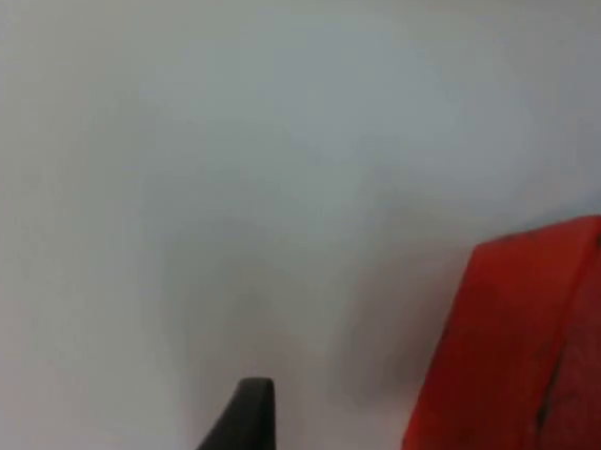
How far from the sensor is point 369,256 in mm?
142

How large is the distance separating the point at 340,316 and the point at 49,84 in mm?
81

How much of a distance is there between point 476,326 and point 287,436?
45 millimetres

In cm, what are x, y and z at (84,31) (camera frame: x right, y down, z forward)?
(-4.8, -4.3, 14.5)

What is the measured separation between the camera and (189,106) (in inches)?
5.67

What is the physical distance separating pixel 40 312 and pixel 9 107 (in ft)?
0.147

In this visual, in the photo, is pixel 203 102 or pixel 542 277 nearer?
pixel 542 277

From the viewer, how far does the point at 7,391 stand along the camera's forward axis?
0.429 feet

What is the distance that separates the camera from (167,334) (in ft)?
0.444

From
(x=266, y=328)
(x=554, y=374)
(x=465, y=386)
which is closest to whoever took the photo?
(x=554, y=374)

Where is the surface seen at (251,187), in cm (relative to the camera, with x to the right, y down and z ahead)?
(-1.1, -0.8, 14.2)

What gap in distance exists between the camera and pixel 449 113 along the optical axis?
149mm

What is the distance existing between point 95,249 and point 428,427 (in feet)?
0.254

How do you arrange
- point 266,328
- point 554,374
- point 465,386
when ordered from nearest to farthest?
point 554,374
point 465,386
point 266,328

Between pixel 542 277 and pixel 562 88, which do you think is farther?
pixel 562 88

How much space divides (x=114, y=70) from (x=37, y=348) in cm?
6.2

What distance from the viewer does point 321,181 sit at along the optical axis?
0.144 m

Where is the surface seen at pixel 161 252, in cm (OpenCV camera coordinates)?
(-3.0, 0.6, 13.8)

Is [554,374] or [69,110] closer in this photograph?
[554,374]

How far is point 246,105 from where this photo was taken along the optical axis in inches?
5.71

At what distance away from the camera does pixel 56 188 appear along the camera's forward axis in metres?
0.138

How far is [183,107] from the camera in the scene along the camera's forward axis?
0.144 metres

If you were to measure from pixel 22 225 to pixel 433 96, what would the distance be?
0.094 metres
